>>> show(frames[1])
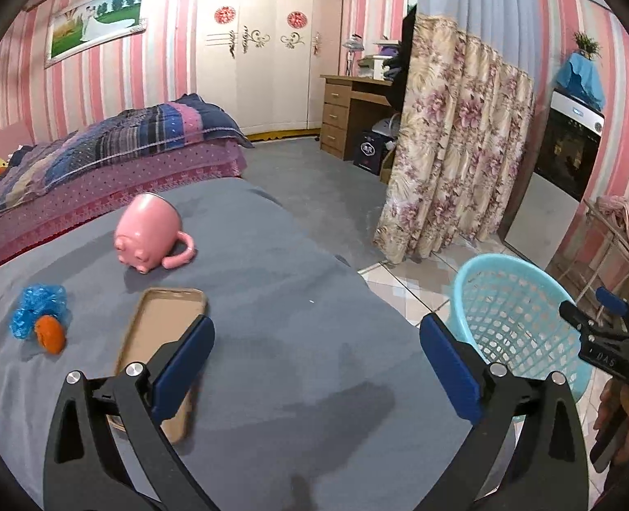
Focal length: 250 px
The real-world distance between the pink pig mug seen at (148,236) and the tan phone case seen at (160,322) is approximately 9.7 cm.
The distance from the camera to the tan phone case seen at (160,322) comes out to 20.1 cm.
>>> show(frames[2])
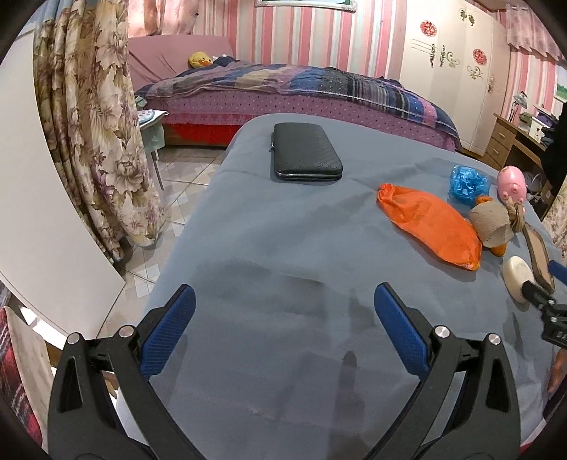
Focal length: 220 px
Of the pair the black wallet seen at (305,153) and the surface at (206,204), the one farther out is the black wallet seen at (305,153).
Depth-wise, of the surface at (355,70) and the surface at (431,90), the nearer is the surface at (431,90).
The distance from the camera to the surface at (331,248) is 17.5 cm.
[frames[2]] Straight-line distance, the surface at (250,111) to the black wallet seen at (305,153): 104.1 cm.
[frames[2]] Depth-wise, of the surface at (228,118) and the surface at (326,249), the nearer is the surface at (326,249).
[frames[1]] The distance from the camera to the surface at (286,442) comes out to 14.1 cm.
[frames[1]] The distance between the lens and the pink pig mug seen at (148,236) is 23.3 cm.
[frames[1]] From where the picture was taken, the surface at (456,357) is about 7.4 cm away.
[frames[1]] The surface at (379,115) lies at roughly 183.1 cm from the camera.
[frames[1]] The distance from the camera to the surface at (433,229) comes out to 93.2 cm.
